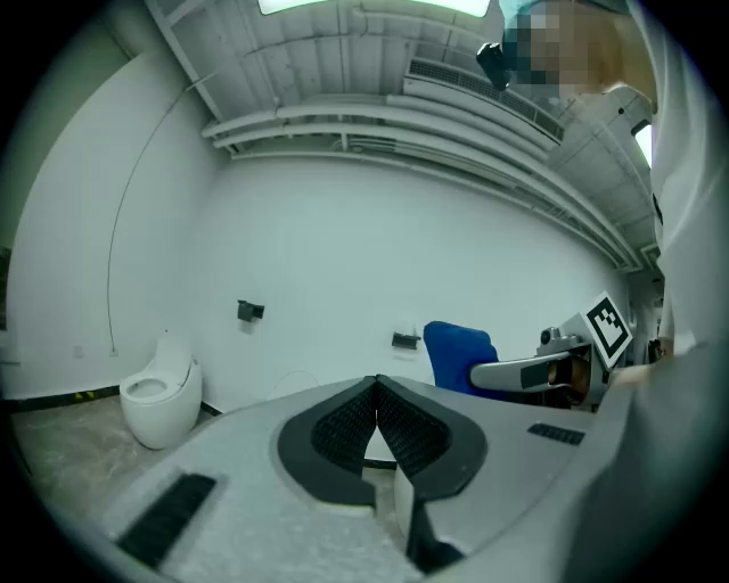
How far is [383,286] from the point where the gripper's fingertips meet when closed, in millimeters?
1098

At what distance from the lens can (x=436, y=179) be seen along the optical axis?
4.403ft

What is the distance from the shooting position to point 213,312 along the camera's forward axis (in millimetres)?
1137

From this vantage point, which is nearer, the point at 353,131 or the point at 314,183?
the point at 353,131

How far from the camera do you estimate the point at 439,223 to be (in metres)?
1.28

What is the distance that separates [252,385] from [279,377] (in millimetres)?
260

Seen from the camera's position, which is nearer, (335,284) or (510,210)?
(335,284)

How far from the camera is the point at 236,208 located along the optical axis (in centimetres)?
127.5

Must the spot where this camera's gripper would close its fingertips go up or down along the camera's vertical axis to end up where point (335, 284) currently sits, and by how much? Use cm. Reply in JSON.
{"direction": "up", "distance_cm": 10.7}

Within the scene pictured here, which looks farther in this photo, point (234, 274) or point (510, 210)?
point (510, 210)

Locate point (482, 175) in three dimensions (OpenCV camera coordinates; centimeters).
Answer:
(107.7, -110.2, 127.8)

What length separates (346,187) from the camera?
1.31m

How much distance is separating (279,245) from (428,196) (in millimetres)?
1288

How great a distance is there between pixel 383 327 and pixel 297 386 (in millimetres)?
646

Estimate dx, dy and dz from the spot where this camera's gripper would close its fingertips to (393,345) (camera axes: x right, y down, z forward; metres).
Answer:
(0.161, 0.318, 1.035)

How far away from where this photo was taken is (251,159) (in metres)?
1.37

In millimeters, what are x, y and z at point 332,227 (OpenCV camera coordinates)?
(-281, -495, 1256)

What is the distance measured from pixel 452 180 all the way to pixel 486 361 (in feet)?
5.76

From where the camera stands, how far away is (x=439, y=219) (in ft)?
4.21

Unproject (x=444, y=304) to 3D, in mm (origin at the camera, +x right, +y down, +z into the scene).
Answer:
(552, 95, 1192)

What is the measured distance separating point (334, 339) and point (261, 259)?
0.85m

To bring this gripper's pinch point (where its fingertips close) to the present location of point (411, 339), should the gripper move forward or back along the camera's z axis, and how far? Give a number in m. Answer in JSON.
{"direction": "forward", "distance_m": 0.982}

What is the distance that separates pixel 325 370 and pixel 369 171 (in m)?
1.66

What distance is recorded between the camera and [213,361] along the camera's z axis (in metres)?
1.08

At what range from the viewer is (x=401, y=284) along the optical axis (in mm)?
1205
